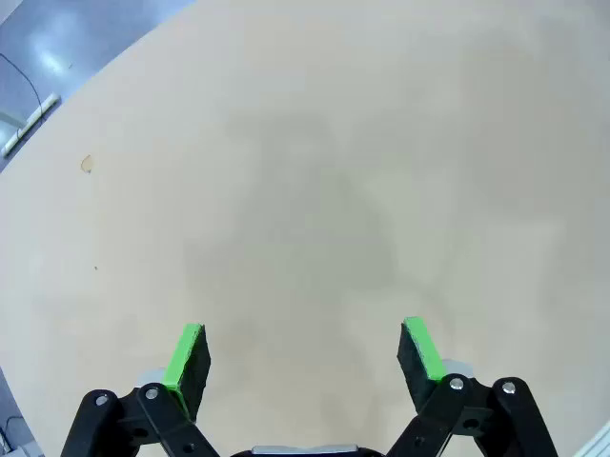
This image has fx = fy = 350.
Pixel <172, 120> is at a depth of 28.5 centimetres.
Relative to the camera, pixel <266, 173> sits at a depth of 26.8 centimetres.
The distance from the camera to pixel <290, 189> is 26.4 centimetres.
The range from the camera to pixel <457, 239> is 24.5 centimetres.
